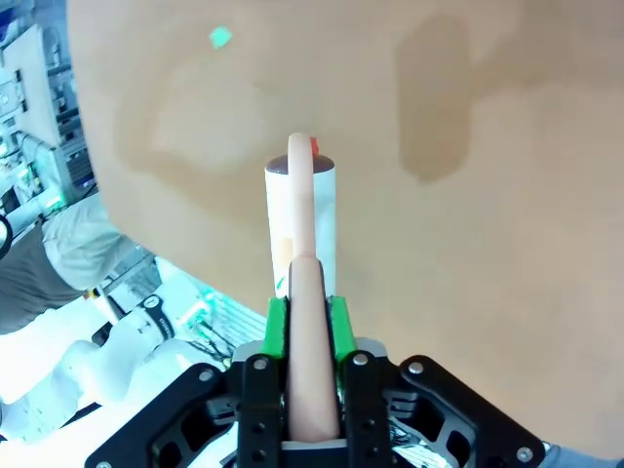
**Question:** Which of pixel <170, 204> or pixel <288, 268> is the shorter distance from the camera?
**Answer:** Pixel <288, 268>

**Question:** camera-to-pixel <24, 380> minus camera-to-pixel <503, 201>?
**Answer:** 2035 millimeters

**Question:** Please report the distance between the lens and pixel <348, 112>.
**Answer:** 308 millimeters

